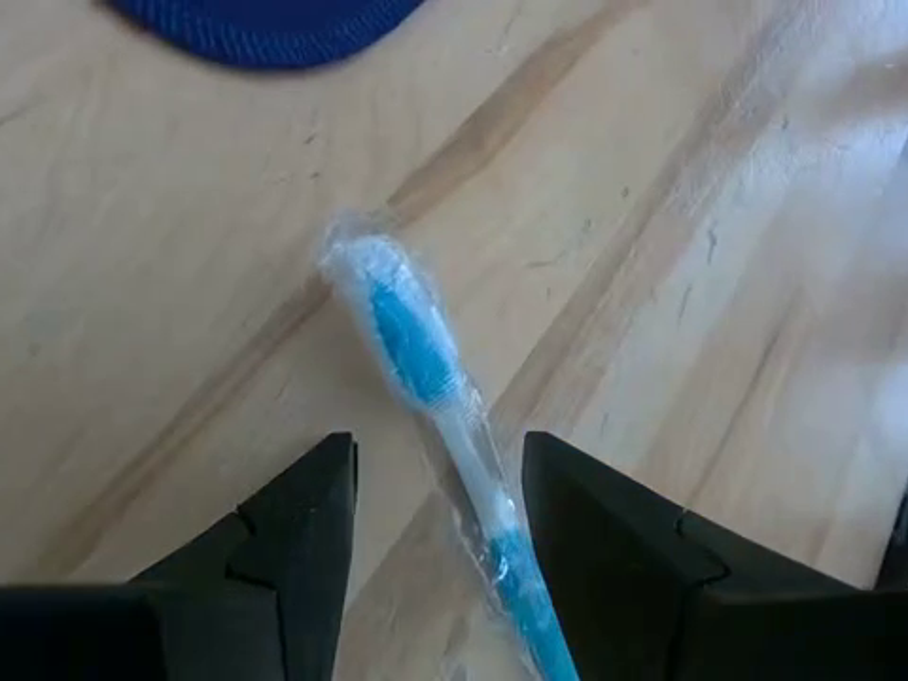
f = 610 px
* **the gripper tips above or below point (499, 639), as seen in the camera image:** above
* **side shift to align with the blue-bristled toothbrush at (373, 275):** 0.4 in left
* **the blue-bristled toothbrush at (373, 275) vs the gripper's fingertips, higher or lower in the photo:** higher
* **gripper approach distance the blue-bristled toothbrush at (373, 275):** 0.4 in
